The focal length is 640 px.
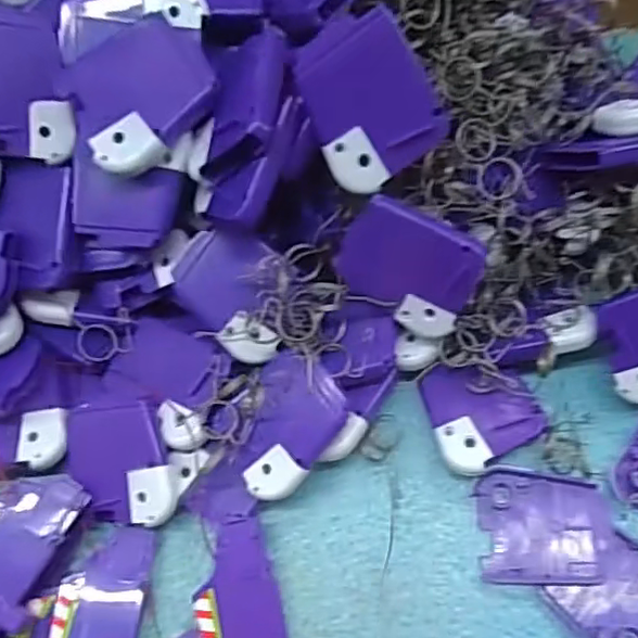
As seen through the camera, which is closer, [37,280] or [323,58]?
[323,58]

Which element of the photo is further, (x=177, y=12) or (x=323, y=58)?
(x=177, y=12)

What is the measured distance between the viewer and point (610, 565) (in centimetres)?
27.9

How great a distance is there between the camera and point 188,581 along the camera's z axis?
12.11 inches

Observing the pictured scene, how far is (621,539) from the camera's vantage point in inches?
11.11

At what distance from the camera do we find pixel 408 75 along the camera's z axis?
27.0 cm

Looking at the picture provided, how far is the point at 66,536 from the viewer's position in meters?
0.297

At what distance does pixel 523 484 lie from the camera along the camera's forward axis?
0.980 feet

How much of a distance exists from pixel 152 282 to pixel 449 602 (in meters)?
0.210

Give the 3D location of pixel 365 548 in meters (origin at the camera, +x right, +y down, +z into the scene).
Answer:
(0.022, 0.111, 0.302)

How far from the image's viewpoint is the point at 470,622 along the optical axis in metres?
0.281

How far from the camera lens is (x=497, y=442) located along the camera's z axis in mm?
298

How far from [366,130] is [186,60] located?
8.3cm

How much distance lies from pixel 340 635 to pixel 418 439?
9.9 cm

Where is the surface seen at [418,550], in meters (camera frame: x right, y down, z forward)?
(0.048, 0.111, 0.298)

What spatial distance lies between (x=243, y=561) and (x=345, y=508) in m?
0.055

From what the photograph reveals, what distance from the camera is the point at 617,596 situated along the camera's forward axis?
27.3cm

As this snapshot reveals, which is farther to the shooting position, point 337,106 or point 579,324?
point 579,324

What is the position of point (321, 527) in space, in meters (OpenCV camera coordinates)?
(0.002, 0.102, 0.309)

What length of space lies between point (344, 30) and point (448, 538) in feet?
0.743

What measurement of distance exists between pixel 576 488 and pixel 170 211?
23.0 cm
